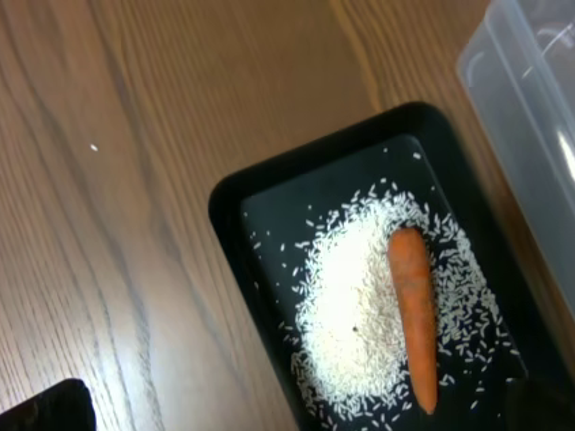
sensor-to-carrot seen at (408,252) distance: 323 mm
the carrot seen at (408,252) offset from gripper (L/R): 81 mm to the right
